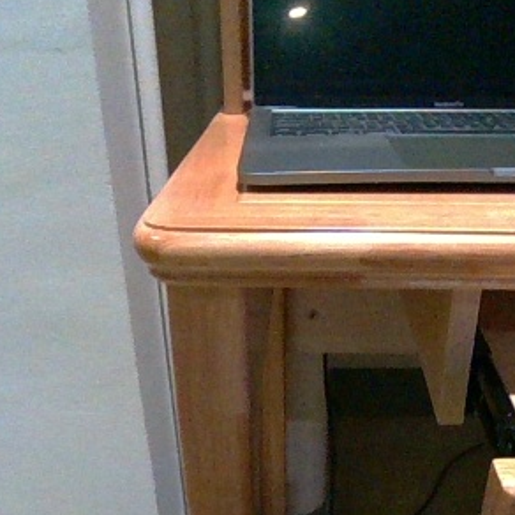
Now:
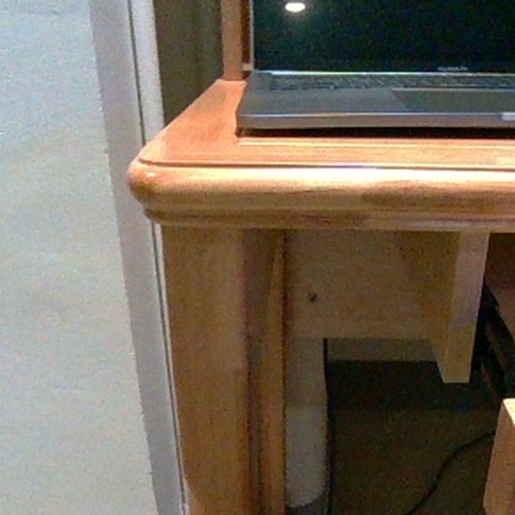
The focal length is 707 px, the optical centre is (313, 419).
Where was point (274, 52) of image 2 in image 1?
[274, 83]
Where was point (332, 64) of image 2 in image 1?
[330, 99]
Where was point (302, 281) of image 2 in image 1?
[301, 301]
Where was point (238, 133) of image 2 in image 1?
[240, 188]
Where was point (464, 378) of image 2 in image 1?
[458, 421]
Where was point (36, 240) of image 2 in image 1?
[41, 268]
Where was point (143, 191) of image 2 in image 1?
[149, 254]
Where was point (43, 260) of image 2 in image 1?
[48, 286]
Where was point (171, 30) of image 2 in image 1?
[173, 59]
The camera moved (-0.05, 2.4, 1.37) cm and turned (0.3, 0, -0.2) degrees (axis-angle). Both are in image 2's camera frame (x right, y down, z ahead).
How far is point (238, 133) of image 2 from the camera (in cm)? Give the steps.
Same point in image 1: (240, 188)
Lens distortion: small
Corrected for the turn = (240, 188) rotated by (-0.3, 0, 0.2) degrees = (241, 192)
Disparity in y = 192 - 133 = 59 px
Pixels from centre = 192 - 419 = -227 px
Depth = (focal length * move down - pixels from centre * move ahead) / disparity = (707 * 2.4 - (-227) * 1.37) / 59 = (1696.8 - (-310.99)) / 59 = 2007.79 / 59 = 34.0 cm
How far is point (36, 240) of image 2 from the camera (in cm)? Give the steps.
Same point in image 1: (41, 268)
Lens distortion: small
Corrected for the turn = (41, 268) rotated by (-0.3, 0, 0.2) degrees = (42, 271)
Disparity in y = 271 - 240 = 31 px
Pixels from centre = 271 - 419 = -148 px
Depth = (focal length * move down - pixels from centre * move ahead) / disparity = (707 * 2.4 - (-148) * 1.37) / 31 = (1696.8 - (-202.76)) / 31 = 1899.56 / 31 = 61.3 cm
